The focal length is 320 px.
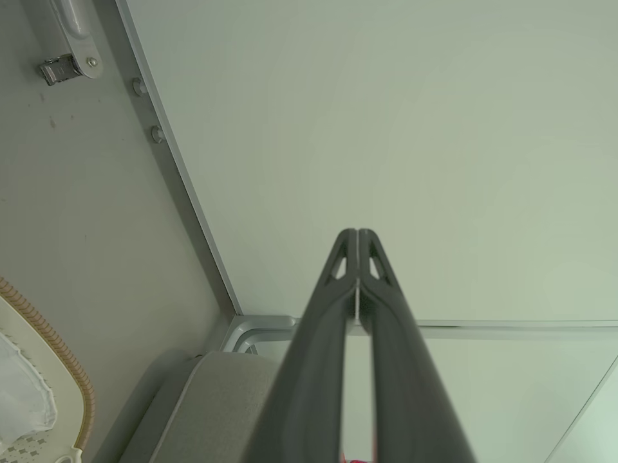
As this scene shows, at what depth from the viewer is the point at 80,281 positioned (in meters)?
0.56

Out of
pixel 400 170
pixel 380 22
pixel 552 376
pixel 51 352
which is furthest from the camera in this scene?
pixel 552 376

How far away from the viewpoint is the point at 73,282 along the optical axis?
552 mm

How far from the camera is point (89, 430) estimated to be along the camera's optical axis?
411mm

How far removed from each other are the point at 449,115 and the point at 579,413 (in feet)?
3.50

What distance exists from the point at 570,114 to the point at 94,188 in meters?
0.83

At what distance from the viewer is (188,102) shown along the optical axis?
62.4 cm

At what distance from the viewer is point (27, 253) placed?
483 millimetres

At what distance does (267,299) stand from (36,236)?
53.2 cm

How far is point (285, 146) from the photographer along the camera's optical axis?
636mm

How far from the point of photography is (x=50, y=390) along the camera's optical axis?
40.8 centimetres

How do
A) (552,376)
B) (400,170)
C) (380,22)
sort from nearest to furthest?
(380,22) → (400,170) → (552,376)

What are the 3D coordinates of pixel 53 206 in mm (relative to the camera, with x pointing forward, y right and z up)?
(519, -395, 40)

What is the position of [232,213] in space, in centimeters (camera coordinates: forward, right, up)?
(75.6, -17.5, 4.2)

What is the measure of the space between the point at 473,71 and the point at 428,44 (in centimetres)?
8.7

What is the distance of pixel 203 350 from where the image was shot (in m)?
0.90

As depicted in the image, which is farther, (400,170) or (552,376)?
(552,376)

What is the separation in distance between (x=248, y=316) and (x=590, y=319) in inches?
36.57

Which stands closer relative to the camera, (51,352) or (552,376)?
(51,352)

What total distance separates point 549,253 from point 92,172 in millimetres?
915

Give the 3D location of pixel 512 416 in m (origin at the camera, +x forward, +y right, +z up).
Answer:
(0.966, 0.674, -0.620)

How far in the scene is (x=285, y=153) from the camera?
0.64m

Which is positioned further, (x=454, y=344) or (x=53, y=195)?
(x=454, y=344)
